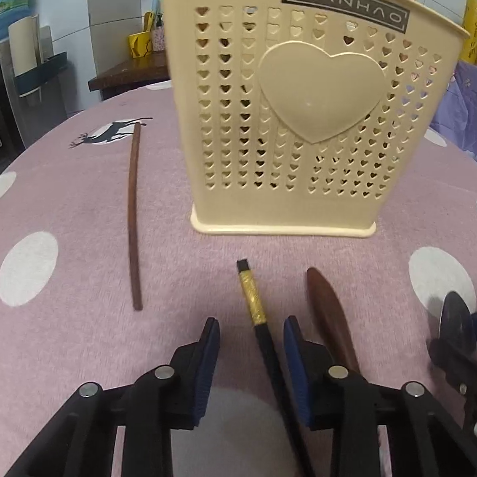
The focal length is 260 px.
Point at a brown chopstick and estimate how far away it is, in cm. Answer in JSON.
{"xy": [134, 211], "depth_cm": 17.7}
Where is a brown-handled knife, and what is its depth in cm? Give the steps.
Position in the image: (329, 317)
Endpoints: (315, 326), (346, 316)
Apparent span = sqrt((346 - 315)^2 + (326 - 316)^2) = 33 px
Physical span ≈ 1.7 cm
Depth = focal length * physical span / apparent span = 260 * 1.7 / 33 = 13.4 cm
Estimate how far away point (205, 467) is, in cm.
8.8
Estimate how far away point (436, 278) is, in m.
0.156
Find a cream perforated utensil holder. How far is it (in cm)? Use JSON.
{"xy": [294, 115], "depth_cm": 10.2}
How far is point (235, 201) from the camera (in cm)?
14.9
